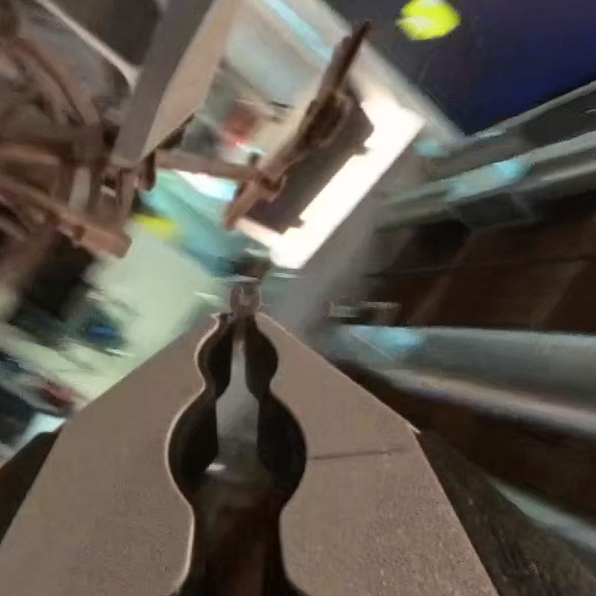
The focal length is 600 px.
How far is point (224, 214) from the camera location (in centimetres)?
18.1

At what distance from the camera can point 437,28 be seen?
223.4cm

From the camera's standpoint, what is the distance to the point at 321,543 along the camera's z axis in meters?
0.07

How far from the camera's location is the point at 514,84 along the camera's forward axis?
2.23 metres
